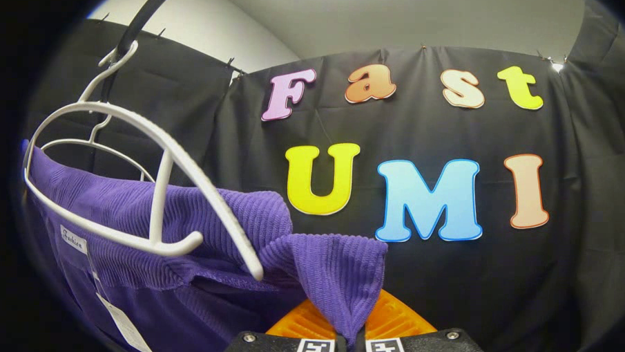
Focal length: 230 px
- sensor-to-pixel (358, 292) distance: 0.101 m
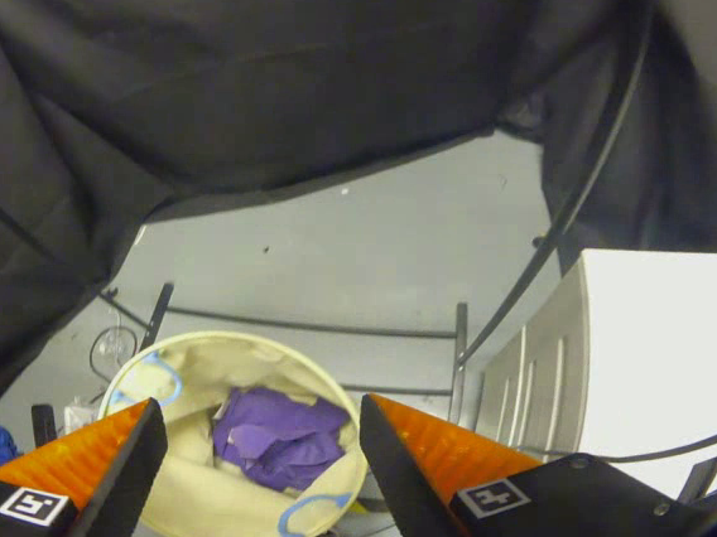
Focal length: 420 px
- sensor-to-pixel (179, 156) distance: 1.083 m
